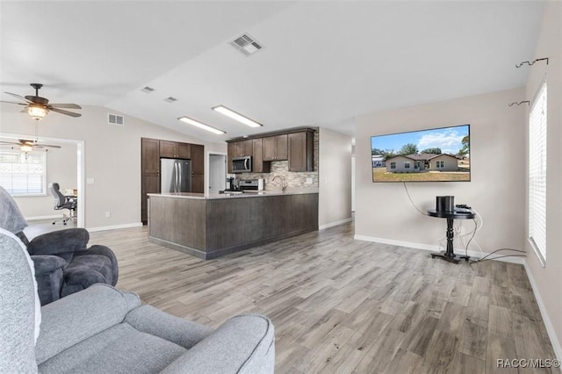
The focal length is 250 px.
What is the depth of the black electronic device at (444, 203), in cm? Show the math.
Endpoints: (435, 204), (454, 204)
Real span ~ 26.3 cm
Span in pixels = 454 - 435 = 19 px
Depth = focal length * real span / span in pixels = 250 * 26.3 / 19 = 346.1 cm
